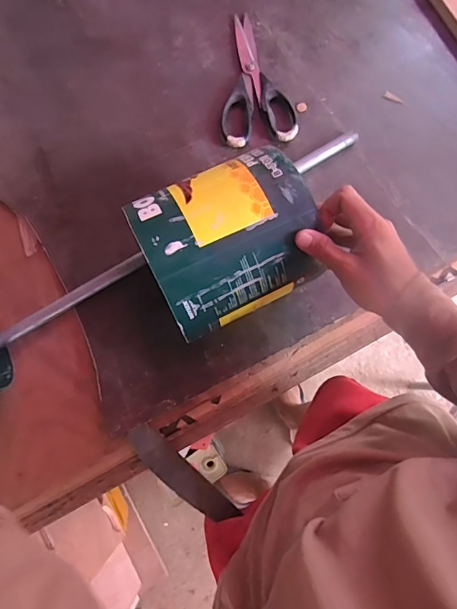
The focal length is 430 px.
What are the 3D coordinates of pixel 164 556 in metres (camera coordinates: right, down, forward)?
(-0.187, 0.733, 1.250)

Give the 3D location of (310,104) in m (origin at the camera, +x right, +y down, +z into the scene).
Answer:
(0.120, -0.293, 0.629)

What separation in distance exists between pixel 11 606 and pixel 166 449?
0.291 m

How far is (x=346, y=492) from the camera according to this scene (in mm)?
391

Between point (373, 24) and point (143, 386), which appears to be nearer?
point (143, 386)

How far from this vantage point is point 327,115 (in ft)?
2.054

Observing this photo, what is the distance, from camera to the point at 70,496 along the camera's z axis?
1.853 ft

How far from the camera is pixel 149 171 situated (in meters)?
0.598

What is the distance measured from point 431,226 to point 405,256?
233mm

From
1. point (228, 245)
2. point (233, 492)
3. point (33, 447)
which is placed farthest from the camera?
point (233, 492)

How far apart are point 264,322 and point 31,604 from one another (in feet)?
1.219

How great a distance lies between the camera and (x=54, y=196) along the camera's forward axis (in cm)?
58.0

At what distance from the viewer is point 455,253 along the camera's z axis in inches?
22.79

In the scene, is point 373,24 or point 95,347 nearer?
point 95,347

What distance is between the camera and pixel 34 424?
537 millimetres

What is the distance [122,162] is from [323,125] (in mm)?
293

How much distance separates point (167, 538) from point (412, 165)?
1.194 m

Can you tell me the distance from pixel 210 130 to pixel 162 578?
1221 mm

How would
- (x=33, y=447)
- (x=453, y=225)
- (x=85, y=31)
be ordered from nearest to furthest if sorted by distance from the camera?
(x=33, y=447)
(x=453, y=225)
(x=85, y=31)

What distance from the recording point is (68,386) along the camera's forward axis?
549mm

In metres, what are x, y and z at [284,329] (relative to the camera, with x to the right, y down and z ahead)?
(0.072, 0.033, 0.554)

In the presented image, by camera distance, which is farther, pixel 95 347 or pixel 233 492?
pixel 233 492

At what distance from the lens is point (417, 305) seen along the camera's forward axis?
378 mm
